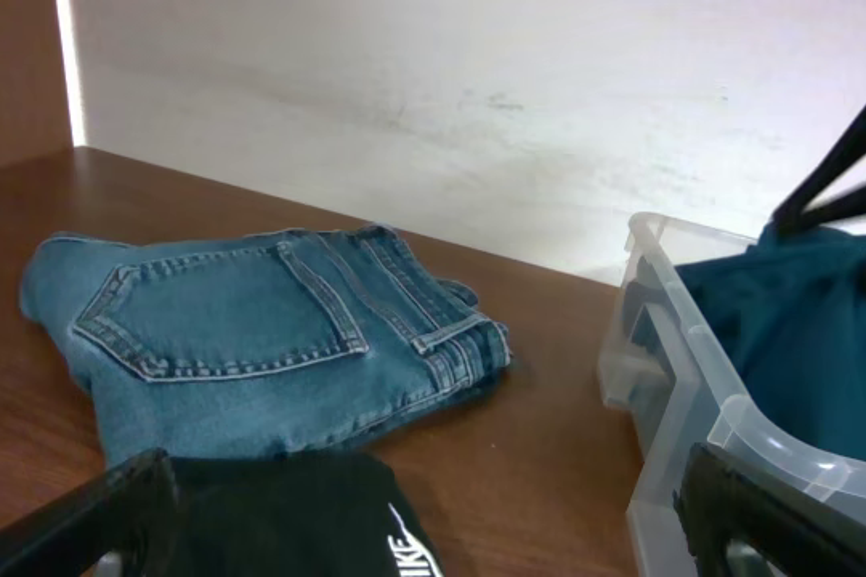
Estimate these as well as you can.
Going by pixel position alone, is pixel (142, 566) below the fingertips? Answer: yes
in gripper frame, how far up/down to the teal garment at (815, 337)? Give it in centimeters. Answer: down by 8.0
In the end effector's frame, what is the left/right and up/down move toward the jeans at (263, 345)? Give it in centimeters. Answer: left by 10.2, then down by 9.4
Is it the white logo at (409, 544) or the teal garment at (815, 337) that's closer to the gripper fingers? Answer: white logo
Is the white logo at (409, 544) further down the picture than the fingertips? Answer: yes
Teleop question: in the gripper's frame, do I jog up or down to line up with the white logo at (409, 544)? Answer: down
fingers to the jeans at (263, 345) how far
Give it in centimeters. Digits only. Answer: 23.8
